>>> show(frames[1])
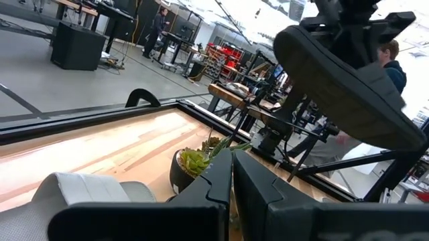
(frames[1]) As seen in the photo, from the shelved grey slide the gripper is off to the right.
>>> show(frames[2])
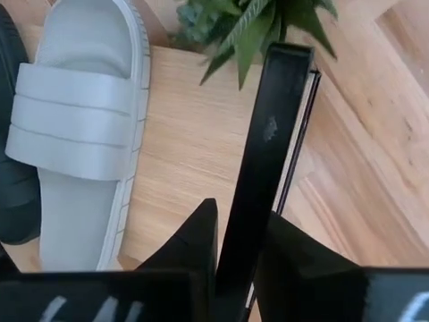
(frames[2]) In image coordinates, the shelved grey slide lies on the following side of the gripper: left.
